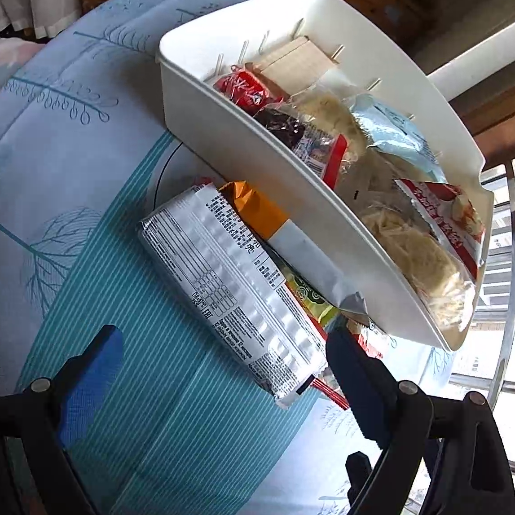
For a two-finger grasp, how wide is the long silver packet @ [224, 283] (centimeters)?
5.4 centimeters.
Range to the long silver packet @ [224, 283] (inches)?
6.3 inches.
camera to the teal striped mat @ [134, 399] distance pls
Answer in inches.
7.0 inches.
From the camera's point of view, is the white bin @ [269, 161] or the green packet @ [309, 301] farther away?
The green packet.
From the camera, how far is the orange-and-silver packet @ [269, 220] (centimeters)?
16.4 centimeters.
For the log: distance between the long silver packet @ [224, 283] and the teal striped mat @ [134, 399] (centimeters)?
11.3 centimeters.
